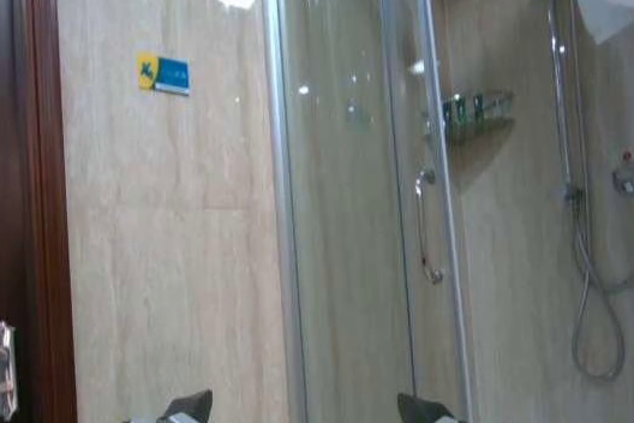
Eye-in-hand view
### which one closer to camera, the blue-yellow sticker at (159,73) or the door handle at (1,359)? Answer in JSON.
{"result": "door handle"}

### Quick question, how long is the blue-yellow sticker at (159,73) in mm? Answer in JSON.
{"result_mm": 118}

